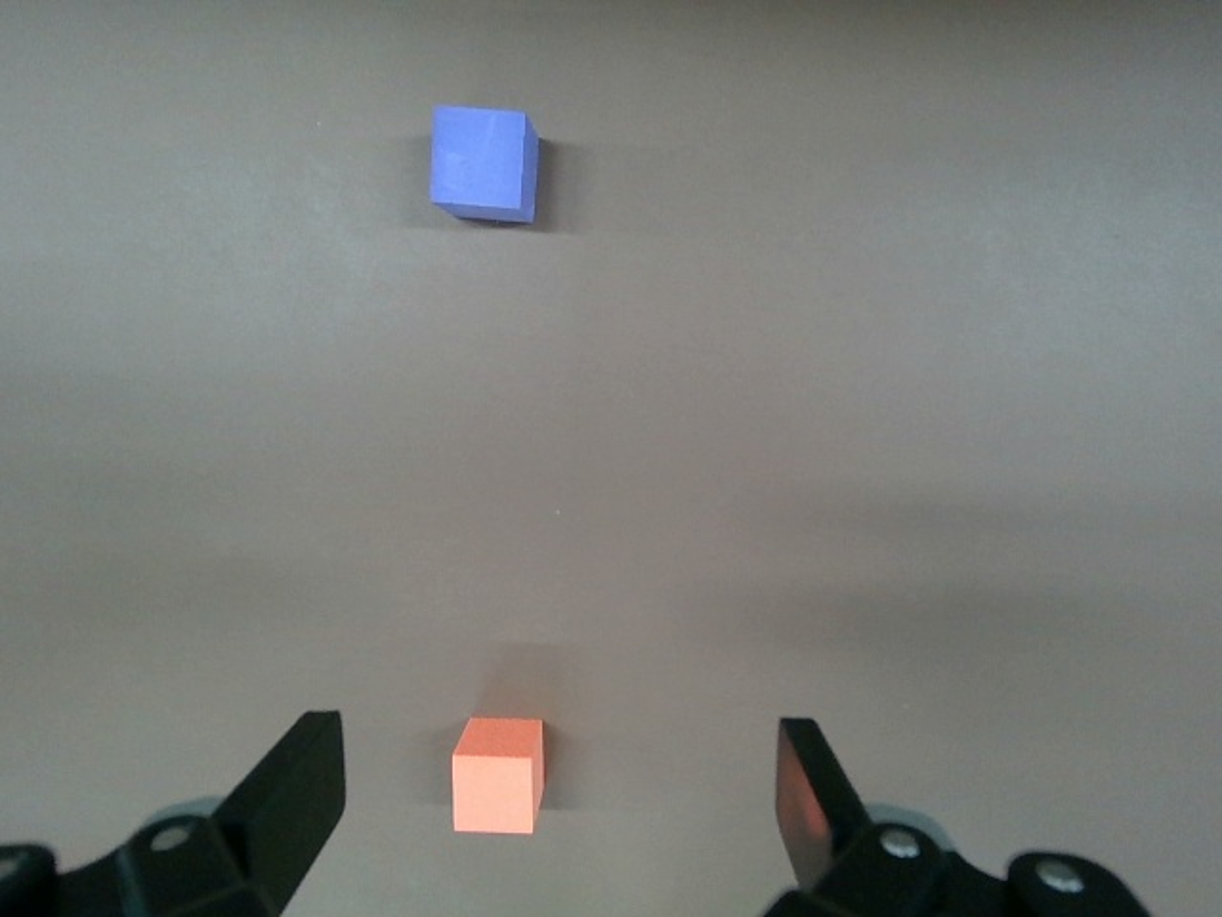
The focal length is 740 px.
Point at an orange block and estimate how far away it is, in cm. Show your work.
Location: (499, 774)
Opposite edges: (498, 717), (498, 833)
Size in the image = 833 - 717 = 116 px
Real size ≈ 8.5 cm
Depth = focal length × real size / size in the image = 740 × 8.5 / 116 = 54.2 cm
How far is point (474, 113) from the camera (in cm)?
46.6
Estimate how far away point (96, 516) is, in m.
0.581
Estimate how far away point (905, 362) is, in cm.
54.1
